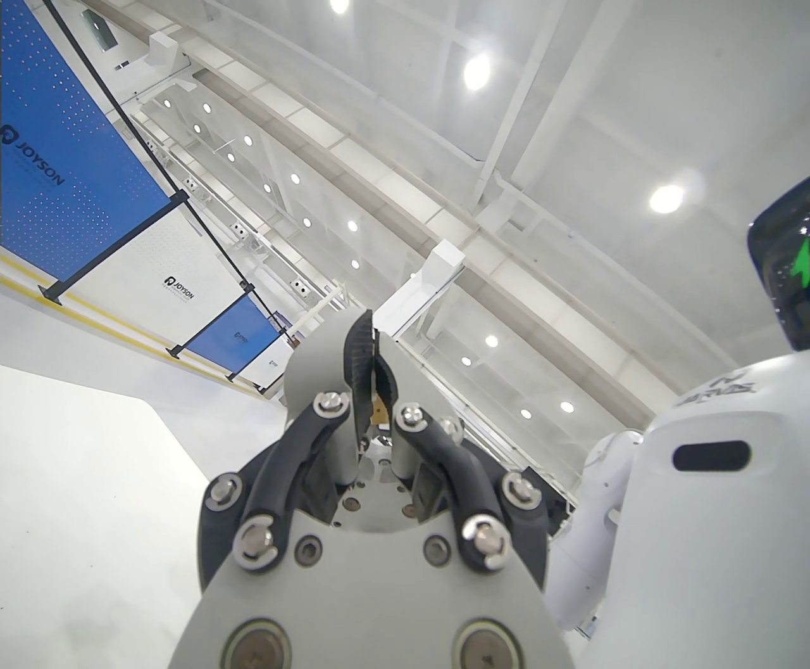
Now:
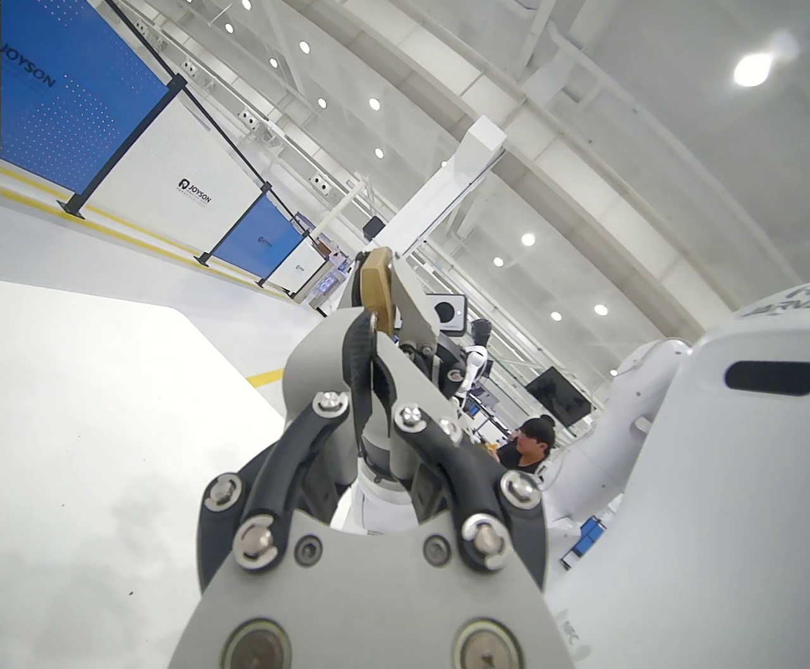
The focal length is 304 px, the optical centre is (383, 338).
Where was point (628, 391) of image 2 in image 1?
[597, 483]
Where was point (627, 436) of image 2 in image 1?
[602, 530]
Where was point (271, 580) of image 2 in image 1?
on the gripper
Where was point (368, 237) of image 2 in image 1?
hidden
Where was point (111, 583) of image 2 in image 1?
out of view
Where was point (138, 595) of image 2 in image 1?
out of view
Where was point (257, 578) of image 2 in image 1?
on the gripper
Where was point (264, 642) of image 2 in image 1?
on the gripper
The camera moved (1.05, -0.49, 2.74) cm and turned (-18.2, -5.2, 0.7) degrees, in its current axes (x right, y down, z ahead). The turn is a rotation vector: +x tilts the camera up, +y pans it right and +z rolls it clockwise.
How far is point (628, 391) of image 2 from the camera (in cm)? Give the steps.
In image 1: (597, 483)
Lens distortion: too large to triangulate
Estimated depth ≈ 45.2 cm
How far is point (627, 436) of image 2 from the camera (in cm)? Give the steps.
In image 1: (602, 530)
Lens distortion: too large to triangulate
Estimated depth ≈ 43.9 cm
